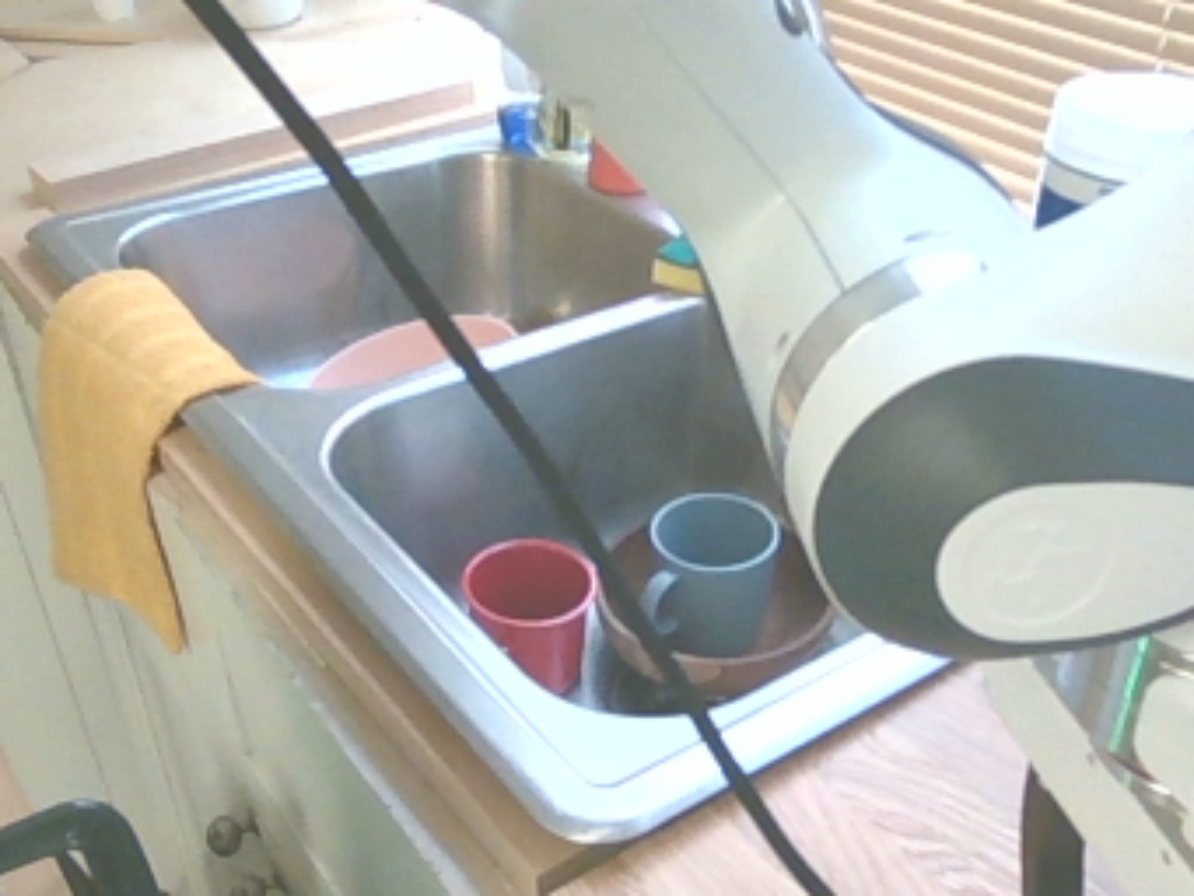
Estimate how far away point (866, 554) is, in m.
0.32
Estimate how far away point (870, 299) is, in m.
0.33
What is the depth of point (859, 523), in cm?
31.5
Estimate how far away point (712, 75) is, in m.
0.36
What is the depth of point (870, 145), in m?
0.39
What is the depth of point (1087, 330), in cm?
30.6
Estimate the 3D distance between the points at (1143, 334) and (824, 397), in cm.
7.2
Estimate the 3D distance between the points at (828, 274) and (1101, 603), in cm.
10.8
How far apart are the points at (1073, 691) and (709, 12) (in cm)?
21.9
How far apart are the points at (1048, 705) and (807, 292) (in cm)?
19.9
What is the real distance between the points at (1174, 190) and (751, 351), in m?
0.12
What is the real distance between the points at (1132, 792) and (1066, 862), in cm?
8.9
